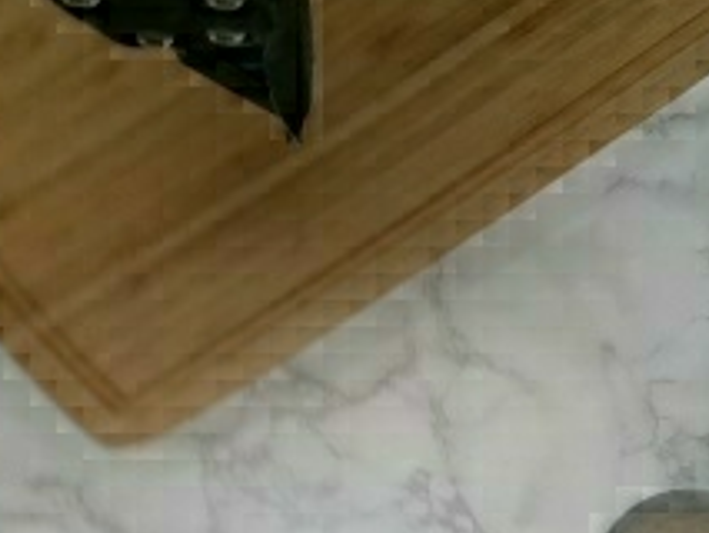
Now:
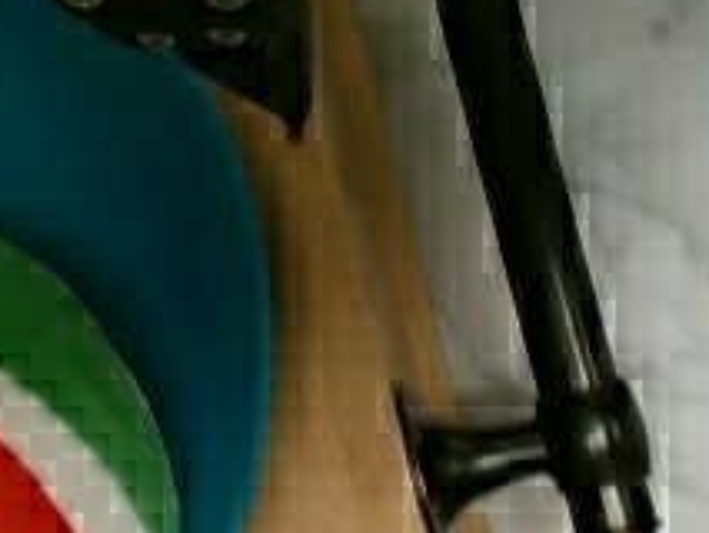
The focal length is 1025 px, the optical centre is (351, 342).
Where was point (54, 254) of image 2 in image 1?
out of view
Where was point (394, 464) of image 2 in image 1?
out of view
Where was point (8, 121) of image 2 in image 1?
out of view
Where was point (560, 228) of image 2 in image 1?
out of view
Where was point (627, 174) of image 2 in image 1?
out of view
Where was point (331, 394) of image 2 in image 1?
out of view
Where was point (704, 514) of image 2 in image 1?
out of view
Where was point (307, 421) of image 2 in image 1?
out of view
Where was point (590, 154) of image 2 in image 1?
out of view
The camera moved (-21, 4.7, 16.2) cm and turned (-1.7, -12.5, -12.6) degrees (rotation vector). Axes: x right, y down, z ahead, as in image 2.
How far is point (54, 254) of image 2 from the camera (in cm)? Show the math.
Match in image 1: out of view, so can't triangulate
Estimated depth ≈ 25.5 cm
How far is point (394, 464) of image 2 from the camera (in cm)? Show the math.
Match in image 1: out of view, so can't triangulate
Estimated depth ≈ 24.3 cm
